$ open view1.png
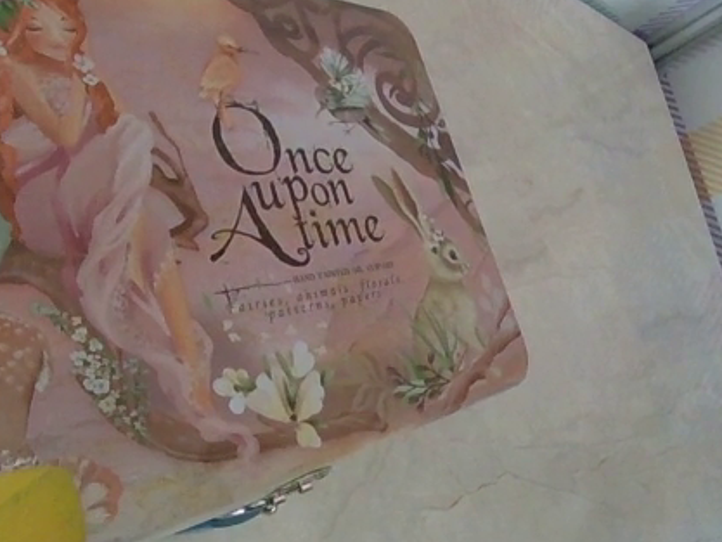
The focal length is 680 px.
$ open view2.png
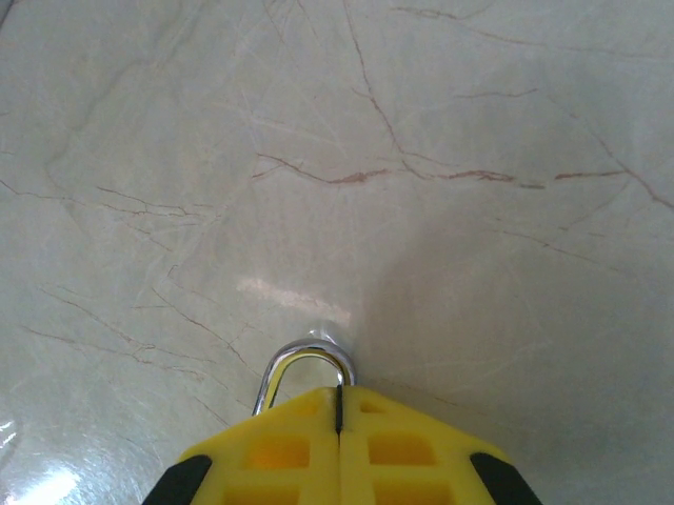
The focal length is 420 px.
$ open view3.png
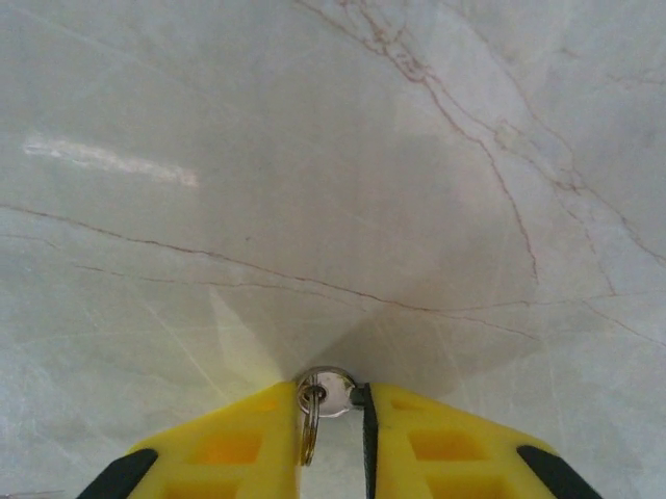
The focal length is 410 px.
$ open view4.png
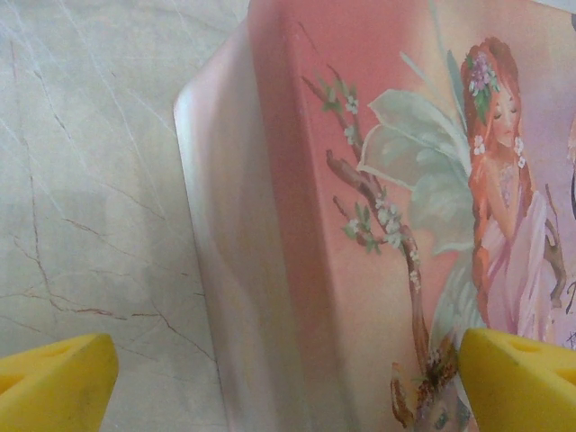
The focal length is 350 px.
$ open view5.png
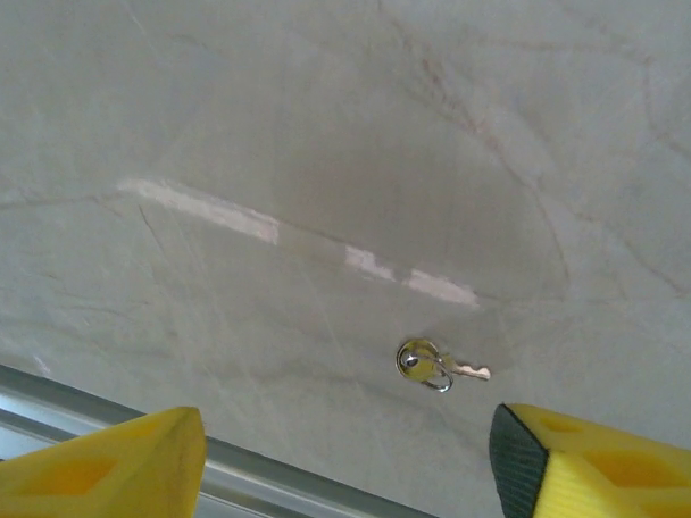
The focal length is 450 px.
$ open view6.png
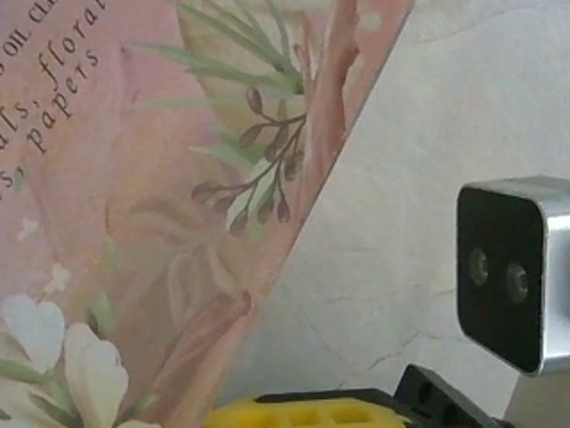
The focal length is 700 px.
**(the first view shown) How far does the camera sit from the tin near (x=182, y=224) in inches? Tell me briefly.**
About 8.1 inches from the camera.

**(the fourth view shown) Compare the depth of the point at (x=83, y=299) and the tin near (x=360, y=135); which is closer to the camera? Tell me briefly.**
Closer: the tin near (x=360, y=135)

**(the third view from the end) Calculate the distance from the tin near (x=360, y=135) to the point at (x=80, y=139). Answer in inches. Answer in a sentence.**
It's about 3.8 inches.

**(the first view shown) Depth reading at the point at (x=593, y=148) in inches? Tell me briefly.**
Close to 23.0 inches.

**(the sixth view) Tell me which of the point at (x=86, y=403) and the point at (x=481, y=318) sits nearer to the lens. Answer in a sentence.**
It looks like the point at (x=86, y=403) is nearer.

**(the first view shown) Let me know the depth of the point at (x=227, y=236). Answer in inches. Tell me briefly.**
Somewhere near 8.4 inches.

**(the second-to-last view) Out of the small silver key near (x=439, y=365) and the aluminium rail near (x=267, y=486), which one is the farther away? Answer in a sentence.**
The aluminium rail is the farther one.

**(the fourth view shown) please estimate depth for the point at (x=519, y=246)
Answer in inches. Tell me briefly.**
4.4 inches, roughly.

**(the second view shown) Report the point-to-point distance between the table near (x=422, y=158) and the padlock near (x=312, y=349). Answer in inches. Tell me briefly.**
About 2.0 inches.

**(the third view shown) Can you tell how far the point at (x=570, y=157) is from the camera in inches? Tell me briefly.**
Depth: 2.6 inches.

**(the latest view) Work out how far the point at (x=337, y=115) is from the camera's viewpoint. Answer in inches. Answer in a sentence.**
That's 5.4 inches.

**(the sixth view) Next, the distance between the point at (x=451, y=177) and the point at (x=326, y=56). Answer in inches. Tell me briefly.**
About 6.2 inches.

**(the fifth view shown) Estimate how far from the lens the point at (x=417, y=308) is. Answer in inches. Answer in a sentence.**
It's about 5.4 inches away.

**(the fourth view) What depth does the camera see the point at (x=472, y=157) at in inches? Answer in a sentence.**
The point at (x=472, y=157) sits about 3.9 inches away.

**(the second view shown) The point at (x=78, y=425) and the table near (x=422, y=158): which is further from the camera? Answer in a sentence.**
My answer is the point at (x=78, y=425).

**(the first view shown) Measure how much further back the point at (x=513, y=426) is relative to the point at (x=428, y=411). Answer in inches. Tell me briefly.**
Something like 6.0 inches.

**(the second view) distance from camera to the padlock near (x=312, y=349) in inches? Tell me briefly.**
3.8 inches, roughly.

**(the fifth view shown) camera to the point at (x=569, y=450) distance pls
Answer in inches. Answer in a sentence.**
I'd estimate 2.8 inches.

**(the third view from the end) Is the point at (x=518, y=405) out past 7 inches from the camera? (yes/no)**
No

